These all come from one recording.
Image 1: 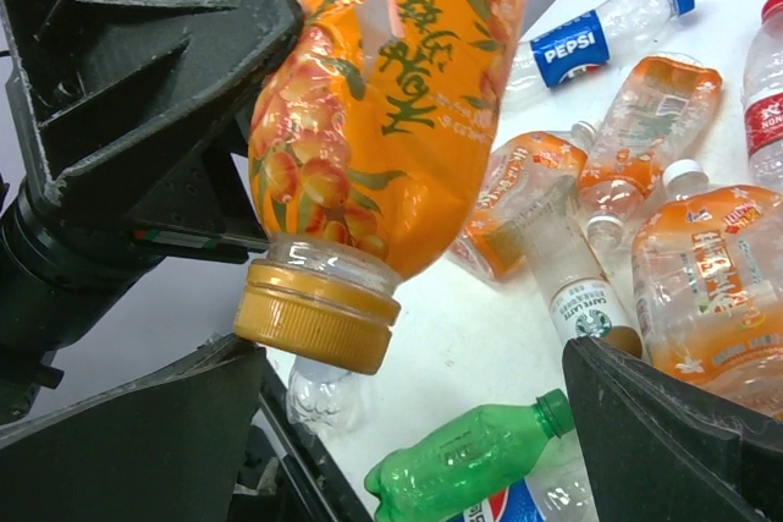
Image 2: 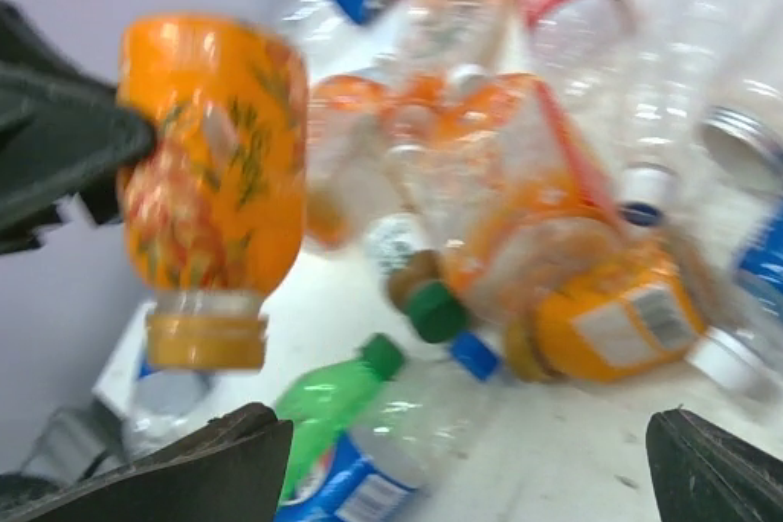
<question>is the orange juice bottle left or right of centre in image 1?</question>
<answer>right</answer>
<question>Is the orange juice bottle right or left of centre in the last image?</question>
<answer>right</answer>
